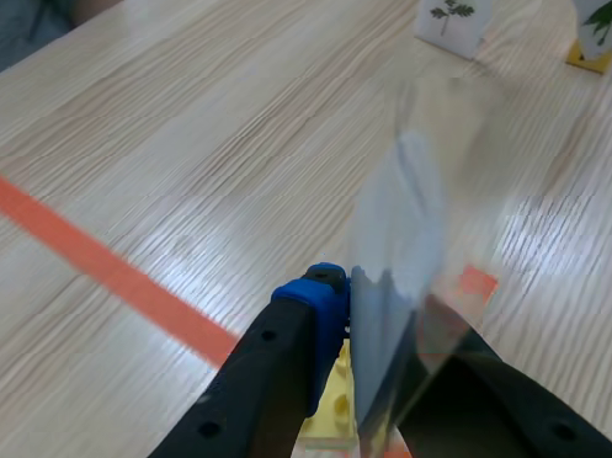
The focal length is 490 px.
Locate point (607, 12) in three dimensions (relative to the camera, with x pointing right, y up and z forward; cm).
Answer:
(22.4, 16.0, 36.7)

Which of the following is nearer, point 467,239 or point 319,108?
point 467,239

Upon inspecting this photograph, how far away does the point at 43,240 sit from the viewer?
29.7cm

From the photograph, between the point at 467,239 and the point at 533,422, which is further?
the point at 467,239

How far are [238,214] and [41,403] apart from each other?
151 mm

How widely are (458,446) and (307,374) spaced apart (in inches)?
1.53

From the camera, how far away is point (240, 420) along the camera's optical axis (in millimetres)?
72

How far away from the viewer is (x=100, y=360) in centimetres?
24.9

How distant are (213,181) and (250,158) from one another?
0.105 ft

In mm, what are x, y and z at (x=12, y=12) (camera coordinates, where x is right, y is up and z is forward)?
(-327, 241, 556)

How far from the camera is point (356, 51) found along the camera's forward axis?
0.419 m

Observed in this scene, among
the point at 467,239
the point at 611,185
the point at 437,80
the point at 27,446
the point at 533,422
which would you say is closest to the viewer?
the point at 533,422

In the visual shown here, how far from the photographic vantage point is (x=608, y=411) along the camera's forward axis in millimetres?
231

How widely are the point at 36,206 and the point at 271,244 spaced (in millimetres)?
156

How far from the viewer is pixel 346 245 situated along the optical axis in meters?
0.294

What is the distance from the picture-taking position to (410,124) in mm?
362

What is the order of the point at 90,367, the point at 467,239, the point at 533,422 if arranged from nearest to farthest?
the point at 533,422 < the point at 90,367 < the point at 467,239

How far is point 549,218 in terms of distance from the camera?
1.008ft

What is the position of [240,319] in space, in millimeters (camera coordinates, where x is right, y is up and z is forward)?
(-36, -50, 263)

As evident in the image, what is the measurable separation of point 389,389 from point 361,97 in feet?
1.020

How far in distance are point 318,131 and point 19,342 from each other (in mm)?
233

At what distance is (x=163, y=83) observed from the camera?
1.290 ft

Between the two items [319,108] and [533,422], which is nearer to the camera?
[533,422]
